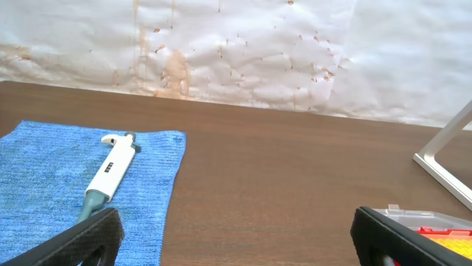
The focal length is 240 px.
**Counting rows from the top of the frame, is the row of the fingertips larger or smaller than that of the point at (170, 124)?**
Larger

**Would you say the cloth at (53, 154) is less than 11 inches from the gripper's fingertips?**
No

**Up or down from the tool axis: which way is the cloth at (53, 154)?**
Down

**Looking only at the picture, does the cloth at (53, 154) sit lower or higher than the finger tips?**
Higher

